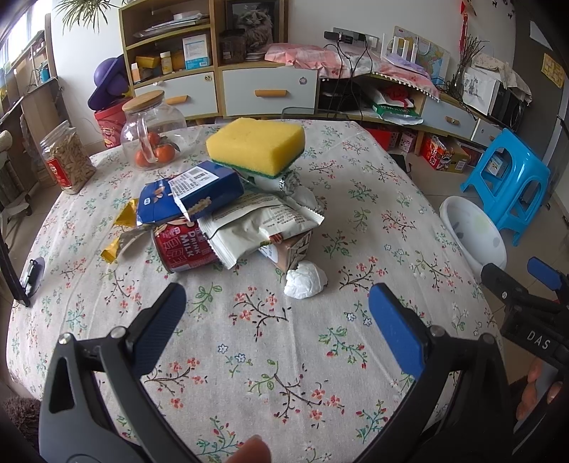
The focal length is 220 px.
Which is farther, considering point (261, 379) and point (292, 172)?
point (292, 172)

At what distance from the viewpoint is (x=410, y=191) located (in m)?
0.32

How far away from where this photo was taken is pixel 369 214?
0.922 feet

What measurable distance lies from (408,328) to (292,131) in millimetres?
178

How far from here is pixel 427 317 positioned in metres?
0.18

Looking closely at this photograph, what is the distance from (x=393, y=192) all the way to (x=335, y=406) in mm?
304

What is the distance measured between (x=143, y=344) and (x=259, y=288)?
0.506 ft

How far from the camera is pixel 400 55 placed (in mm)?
741

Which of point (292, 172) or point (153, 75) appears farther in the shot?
point (153, 75)

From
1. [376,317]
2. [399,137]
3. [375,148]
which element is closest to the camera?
[376,317]

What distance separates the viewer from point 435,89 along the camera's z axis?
0.69 meters

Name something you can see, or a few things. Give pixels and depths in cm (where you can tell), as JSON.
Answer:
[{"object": "white basin", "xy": [475, 231]}, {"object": "crumpled white tissue", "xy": [305, 283], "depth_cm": 19.6}, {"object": "yellow sponge", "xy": [257, 145], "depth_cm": 17.8}, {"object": "floral tablecloth", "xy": [270, 338], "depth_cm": 17.8}, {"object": "blue packet", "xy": [192, 193], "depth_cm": 17.1}, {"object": "red milk can", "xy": [185, 247], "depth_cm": 19.3}]

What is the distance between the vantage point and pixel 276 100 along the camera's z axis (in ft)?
2.50

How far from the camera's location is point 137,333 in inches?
2.47

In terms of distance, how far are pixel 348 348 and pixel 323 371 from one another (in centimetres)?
3.2

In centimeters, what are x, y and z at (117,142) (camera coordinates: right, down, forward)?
(-77.5, -39.6, 80.5)

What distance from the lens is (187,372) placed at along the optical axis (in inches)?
5.91

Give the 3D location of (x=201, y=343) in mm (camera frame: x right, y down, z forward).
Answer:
(-69, 109, 171)
